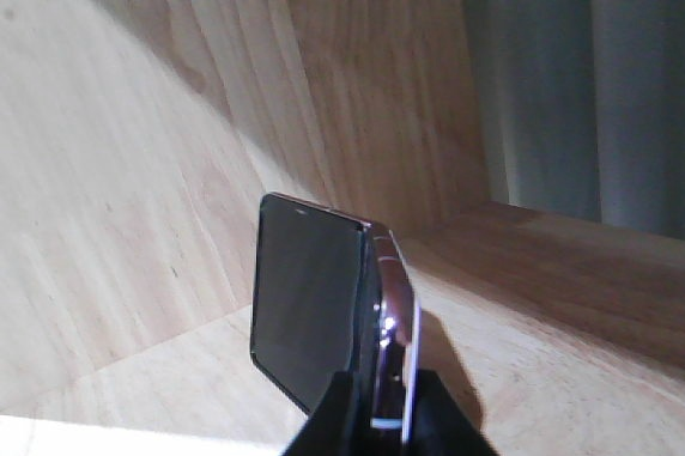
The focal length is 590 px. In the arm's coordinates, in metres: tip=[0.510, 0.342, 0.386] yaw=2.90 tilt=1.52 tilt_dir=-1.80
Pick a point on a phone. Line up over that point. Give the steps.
Phone: pixel (314, 299)
Going straight down, the gripper lands at: (385, 417)
Gap right in the image ≈ -0.027 m
Gap up in the image ≈ 0.085 m
Image right, in the arm's axes = (cos(yaw), sin(yaw)) = (cos(2.90), sin(2.90)) = (-0.971, 0.239)
Image up, in the arm's axes = (-sin(yaw), cos(yaw)) = (-0.239, -0.971)
Move = gap right · image right + gap up · image up = -0.027 · (-0.971, 0.239) + 0.085 · (-0.239, -0.971) = (0.006, -0.089) m
Goal = tip + move = (0.510, 0.342) + (0.006, -0.089) = (0.516, 0.253) m
Length of the move = √(0.006² + (-0.089)²) = 0.089 m
Lined up before moving (within 0.02 m)? 0.089 ≥ 0.02, so no
